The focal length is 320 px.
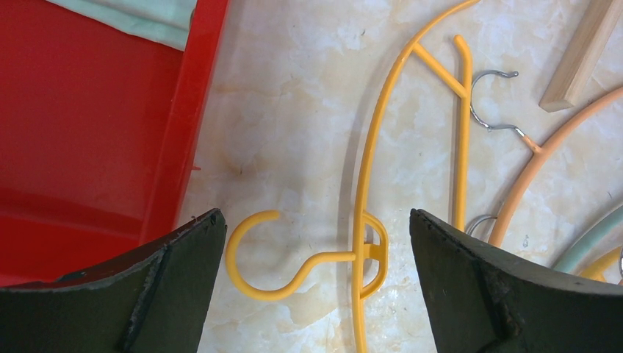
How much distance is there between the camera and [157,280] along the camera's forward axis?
0.087 m

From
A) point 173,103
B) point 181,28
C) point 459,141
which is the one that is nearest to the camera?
point 173,103

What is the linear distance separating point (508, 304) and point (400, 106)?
0.195 metres

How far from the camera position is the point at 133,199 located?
215 mm

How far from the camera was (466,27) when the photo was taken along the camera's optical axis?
0.838 ft

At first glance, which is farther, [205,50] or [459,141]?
[459,141]

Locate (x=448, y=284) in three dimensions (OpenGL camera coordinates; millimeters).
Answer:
(44, -36, -104)

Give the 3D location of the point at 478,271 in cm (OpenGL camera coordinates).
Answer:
(4.4, -2.6, -8.6)

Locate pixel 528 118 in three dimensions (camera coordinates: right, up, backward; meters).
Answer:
(0.178, 0.048, -0.263)

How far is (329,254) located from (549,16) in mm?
272

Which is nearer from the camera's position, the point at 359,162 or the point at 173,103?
the point at 173,103

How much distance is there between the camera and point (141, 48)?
0.704ft

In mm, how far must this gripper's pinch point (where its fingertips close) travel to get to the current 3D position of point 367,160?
90

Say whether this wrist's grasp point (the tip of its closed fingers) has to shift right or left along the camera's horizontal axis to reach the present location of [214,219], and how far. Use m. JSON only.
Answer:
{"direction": "left", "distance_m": 0.043}

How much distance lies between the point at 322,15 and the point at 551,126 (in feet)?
0.695

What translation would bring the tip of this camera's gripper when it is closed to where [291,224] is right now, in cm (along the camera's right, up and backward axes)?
(-1.9, -1.6, -8.5)

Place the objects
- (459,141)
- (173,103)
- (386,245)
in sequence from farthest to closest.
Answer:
(459,141)
(386,245)
(173,103)

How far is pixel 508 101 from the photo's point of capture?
261 millimetres

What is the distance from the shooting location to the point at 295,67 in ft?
0.771

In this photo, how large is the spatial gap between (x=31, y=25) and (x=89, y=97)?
2.22 inches

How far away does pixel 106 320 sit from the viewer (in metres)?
0.066

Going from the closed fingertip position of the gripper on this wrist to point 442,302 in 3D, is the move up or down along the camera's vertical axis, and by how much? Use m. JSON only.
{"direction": "down", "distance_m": 0.024}

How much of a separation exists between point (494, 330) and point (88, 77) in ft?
0.849

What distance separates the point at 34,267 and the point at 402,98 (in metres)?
0.246

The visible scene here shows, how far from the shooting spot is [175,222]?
15.4 cm

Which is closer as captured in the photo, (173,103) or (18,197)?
(173,103)

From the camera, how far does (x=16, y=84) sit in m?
0.204
